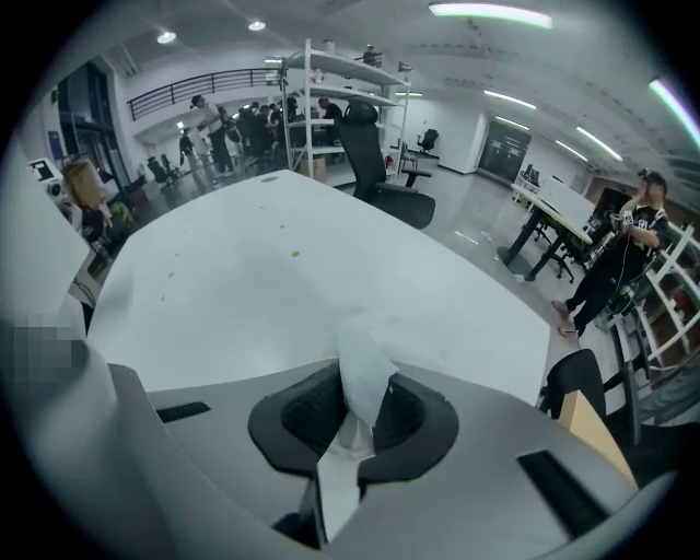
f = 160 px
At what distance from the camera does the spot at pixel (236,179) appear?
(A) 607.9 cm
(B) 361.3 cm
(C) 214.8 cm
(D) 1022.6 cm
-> C
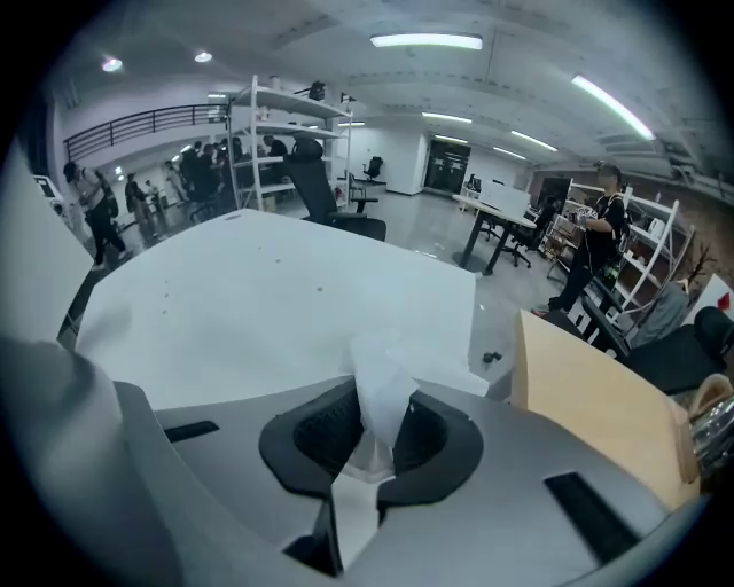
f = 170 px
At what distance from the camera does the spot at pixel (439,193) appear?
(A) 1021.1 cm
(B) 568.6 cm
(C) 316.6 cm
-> B
